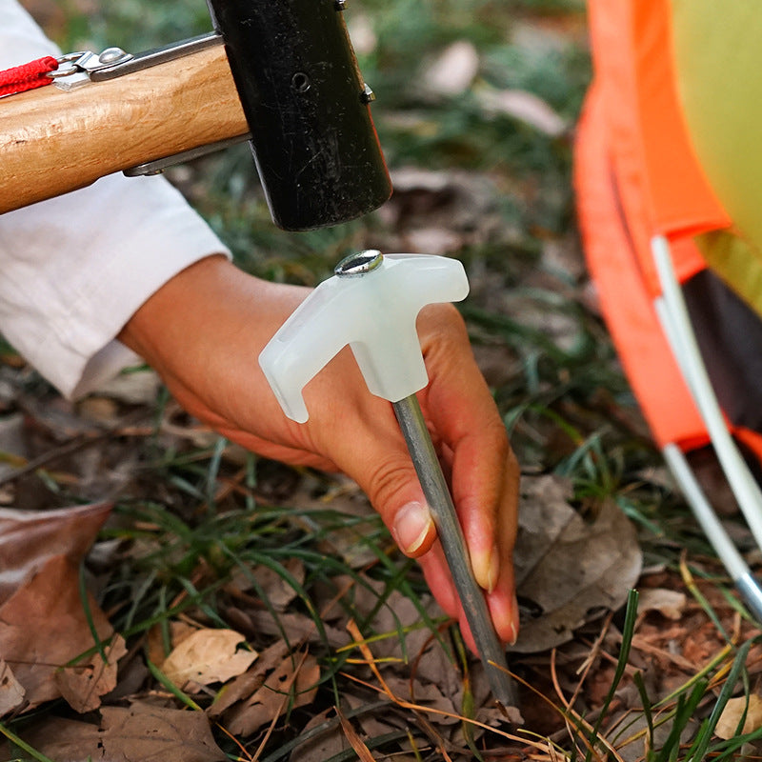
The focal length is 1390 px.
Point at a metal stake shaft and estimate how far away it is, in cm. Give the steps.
Location: (455, 546)
Endpoints: (404, 400), (507, 703)
Apparent size = sqrt((507 - 404)^2 + (703 - 400)^2) = 320 px
Real size: about 11.6 cm
Distance from the camera = focal length * real size / apparent size = 1390 * 11.6 / 320 = 50.4 cm
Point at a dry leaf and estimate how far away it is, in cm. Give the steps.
Location: (569, 564)
Endpoints: (563, 642), (565, 482)
Apparent size = sqrt((565 - 563)^2 + (642 - 482)^2) = 160 px
Real size: about 7.0 cm
Distance from the camera = focal length * real size / apparent size = 1390 * 7.0 / 160 = 60.8 cm
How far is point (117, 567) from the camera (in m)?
0.64
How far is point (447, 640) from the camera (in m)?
0.58
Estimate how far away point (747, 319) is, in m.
0.64
